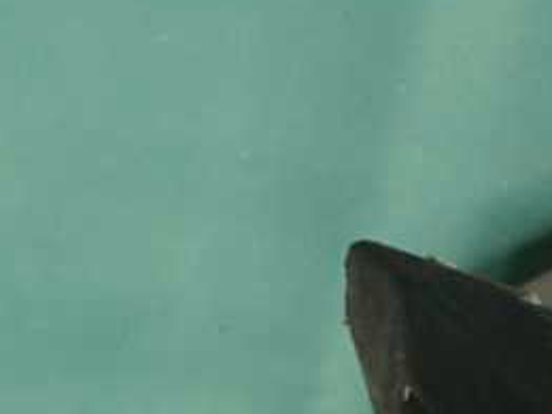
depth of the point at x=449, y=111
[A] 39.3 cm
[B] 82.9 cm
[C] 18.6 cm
[A]

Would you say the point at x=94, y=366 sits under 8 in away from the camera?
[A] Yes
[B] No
[B]

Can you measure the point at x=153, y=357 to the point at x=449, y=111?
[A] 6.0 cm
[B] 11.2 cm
[B]

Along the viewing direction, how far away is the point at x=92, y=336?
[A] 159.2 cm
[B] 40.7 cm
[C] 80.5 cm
[B]

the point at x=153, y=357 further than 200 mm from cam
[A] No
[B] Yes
[B]

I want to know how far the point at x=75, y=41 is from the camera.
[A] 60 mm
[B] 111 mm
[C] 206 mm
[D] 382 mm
[D]

